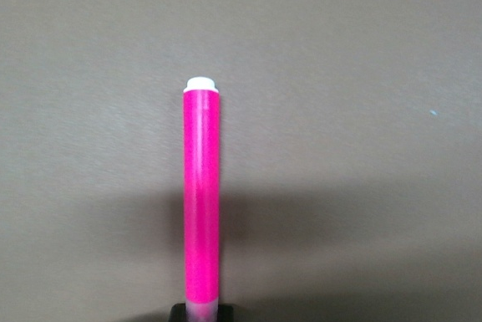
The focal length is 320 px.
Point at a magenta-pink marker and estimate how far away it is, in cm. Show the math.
Pixel: (200, 94)
Endpoints: (184, 227), (218, 227)
Span in pixels = 218 − 184 = 34 px
Actual span ≈ 1.4 cm
Depth = focal length × actual span ÷ span in pixels = 320 × 1.4 ÷ 34 = 13.2 cm
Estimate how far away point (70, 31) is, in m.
0.14
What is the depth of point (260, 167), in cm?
14.4
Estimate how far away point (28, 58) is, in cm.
13.6
